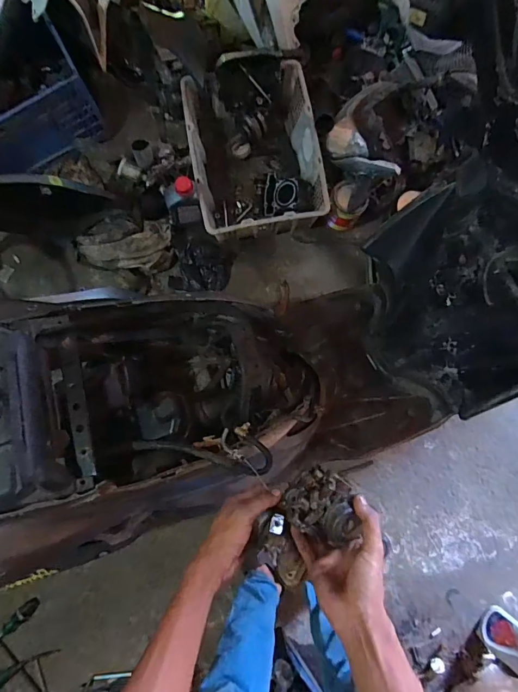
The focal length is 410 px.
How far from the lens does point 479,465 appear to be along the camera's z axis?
4.115 feet

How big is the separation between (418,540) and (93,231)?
4.498ft

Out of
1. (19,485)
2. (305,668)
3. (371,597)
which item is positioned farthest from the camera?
(305,668)

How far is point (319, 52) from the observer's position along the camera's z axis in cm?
135.6

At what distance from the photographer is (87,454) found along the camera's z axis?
0.591m

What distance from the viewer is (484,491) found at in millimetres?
1241

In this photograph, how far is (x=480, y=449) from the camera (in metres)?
1.258

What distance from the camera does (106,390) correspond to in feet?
2.395

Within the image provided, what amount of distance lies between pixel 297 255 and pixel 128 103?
0.696 meters

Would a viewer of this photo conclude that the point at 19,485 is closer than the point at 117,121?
Yes

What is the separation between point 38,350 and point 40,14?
0.938 metres

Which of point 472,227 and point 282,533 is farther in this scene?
point 472,227

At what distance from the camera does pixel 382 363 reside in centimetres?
100.3

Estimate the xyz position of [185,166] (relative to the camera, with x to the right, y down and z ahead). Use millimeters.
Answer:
(-223, -543, 1227)

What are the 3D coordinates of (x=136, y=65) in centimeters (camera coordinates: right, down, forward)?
(-40.5, -93.0, 134.4)

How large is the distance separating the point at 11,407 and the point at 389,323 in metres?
0.781

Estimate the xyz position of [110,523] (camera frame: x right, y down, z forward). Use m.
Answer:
(-0.241, 0.287, 0.656)

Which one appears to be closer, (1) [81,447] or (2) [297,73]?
(1) [81,447]

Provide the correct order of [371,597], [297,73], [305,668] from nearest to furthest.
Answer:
[371,597], [305,668], [297,73]

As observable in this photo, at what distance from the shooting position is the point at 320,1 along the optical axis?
1263mm

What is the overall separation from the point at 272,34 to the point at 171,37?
0.905 ft

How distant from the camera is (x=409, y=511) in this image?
1.222m

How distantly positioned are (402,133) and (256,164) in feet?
1.665
